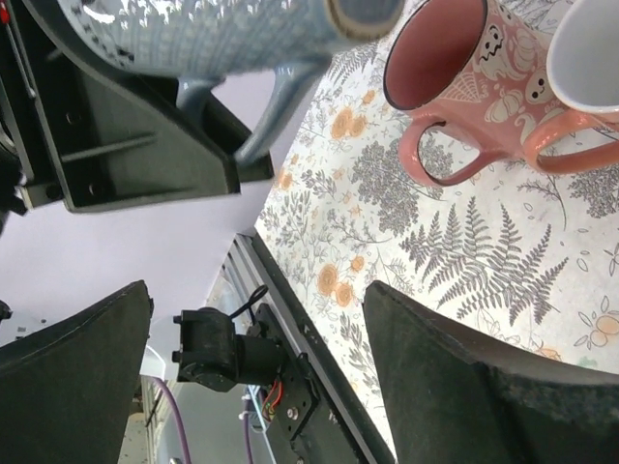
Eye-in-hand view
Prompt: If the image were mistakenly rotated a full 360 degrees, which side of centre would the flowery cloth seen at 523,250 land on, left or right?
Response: Right.

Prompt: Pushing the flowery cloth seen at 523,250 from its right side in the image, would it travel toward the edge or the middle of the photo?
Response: The middle.

